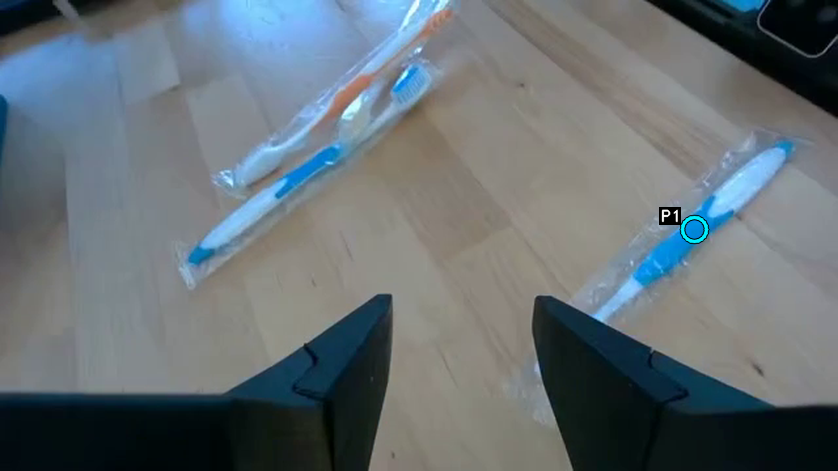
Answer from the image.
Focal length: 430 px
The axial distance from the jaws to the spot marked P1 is 98 mm.
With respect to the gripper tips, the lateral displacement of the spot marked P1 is 122 mm to the right.
